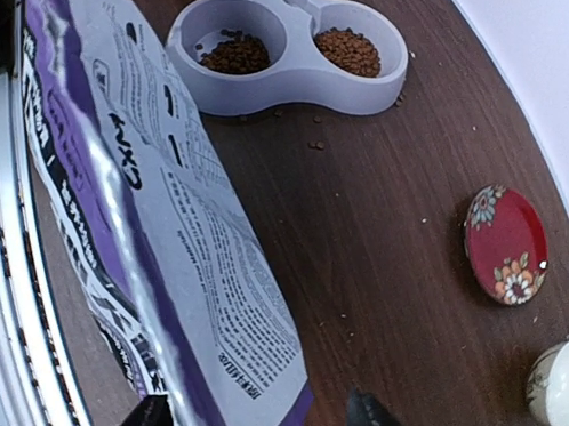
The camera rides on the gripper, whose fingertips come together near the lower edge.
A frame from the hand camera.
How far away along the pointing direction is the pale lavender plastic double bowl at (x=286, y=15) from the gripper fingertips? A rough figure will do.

42 cm along the approach axis.

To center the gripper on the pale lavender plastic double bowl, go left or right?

I'd say right.

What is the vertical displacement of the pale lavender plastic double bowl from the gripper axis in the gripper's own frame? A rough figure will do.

A correction of 13 cm up.

